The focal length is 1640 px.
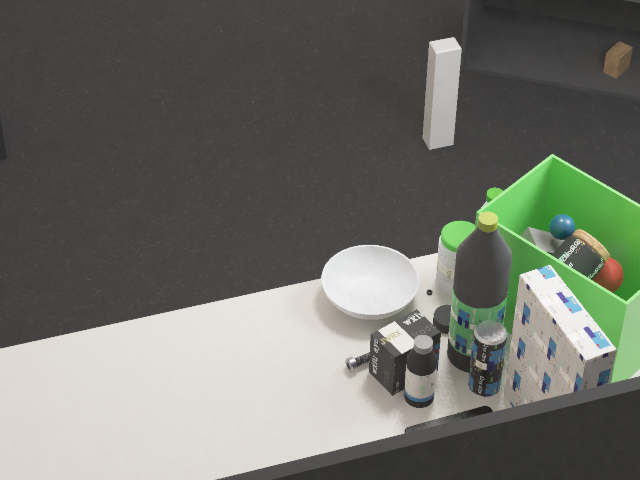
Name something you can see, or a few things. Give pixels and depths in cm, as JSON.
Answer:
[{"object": "box", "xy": [553, 342], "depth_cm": 244.3}, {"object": "bottle", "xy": [478, 287], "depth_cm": 257.2}]

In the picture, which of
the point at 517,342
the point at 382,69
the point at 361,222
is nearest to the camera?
the point at 517,342

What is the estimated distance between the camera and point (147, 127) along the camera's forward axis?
13.933ft

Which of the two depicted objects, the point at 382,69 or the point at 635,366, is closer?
the point at 635,366

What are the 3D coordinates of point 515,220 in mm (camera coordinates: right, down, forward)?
(332, -33, 2786)

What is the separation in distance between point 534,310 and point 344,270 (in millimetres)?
477

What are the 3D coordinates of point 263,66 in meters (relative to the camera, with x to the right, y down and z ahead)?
(-0.153, -0.469, 4.434)

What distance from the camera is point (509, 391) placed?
265.2 centimetres

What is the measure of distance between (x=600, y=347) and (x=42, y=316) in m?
1.733

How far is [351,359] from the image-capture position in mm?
2698

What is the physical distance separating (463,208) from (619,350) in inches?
57.56

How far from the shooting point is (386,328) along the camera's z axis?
2.654 meters

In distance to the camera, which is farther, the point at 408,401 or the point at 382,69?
the point at 382,69

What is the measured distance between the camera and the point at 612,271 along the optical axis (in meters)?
2.711

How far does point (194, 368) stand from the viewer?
2.713 m

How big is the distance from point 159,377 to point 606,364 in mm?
750

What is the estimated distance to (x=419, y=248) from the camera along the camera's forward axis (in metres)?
3.934

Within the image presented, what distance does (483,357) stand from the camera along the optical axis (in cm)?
260.6
